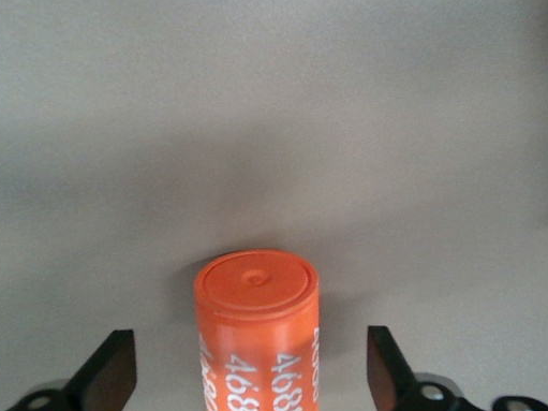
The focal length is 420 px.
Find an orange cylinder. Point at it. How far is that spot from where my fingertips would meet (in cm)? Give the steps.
Where the fingertips would meet: pixel (252, 338), depth ≈ 16.4 cm
Orange cylinder: pixel (255, 295), depth ≈ 14.6 cm
Ahead = object depth − fingertip depth = 14.6 − 16.4 = -1.8 cm
Right of the fingertips ≈ 0.2 cm
Down from the fingertips ≈ -2.2 cm
Total distance = √(ahead² + right² + down²) = √((-1.8)² + 0.2² + (-2.2)²) = 2.8 cm
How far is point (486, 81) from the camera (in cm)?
16.1
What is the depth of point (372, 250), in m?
0.180
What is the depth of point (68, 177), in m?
0.155
